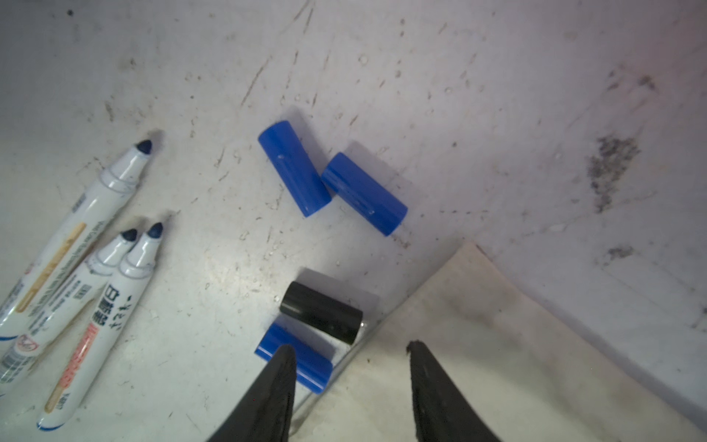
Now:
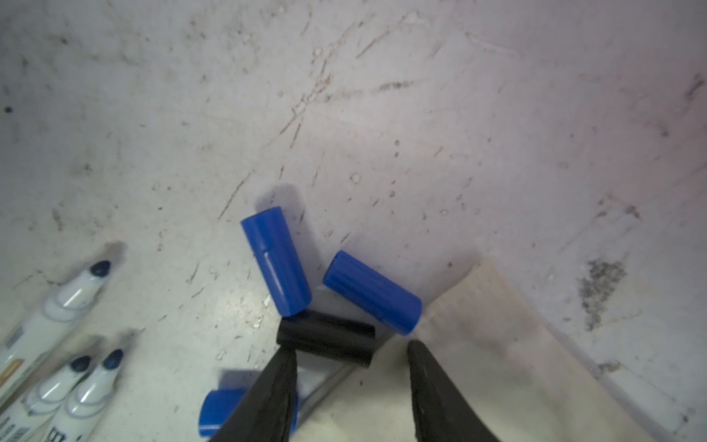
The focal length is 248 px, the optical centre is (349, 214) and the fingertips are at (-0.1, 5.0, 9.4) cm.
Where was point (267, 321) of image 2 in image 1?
[284, 203]
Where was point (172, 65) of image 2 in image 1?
out of view
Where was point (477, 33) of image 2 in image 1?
out of view
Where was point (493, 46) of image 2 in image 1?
out of view
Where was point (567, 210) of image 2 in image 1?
[575, 83]
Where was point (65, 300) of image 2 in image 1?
[118, 173]
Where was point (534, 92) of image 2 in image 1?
out of view
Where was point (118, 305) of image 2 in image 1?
[158, 189]
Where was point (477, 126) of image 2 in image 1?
[481, 1]
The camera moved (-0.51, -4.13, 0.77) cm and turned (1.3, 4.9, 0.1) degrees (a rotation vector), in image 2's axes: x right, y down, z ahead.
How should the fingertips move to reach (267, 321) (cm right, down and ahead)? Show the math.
Match in image 1: (284, 203)
Lens distortion: small
Without the rotation = (284, 203) rotated by (-1.3, -4.9, -0.1) degrees = (261, 209)
Parallax in y = 209 - 321 = -112 px
Pixels from centre = 209 - 214 = -5 px
Depth = (focal length × move down - pixels from centre × move ahead) / parallax = (248 × (-4.13) - (-5) × 0.77) / (-112) = (-1024.24 - (-3.85)) / (-112) = -1020.39 / (-112) = 9.1 cm
Right of the camera ≈ -3.0 cm
Down from the camera ≈ 3.7 cm
Offset = (right, down, depth) - fingertips = (-3.0, 3.7, 9.1) - (-0.1, 5.0, 9.4) = (-2.9, -1.3, -0.3) cm
Between the fingers? maybe
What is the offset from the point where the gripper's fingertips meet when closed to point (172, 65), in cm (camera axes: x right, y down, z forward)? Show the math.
Match in image 1: out of view, so can't triangulate
Depth ≈ 8.4 cm
Right of the camera ≈ -6.0 cm
Down from the camera ≈ -4.7 cm
Offset = (right, down, depth) - fingertips = (-6.0, -4.7, 8.4) - (-0.1, 5.0, 9.4) = (-5.9, -9.7, -1.0) cm
Between the fingers? no
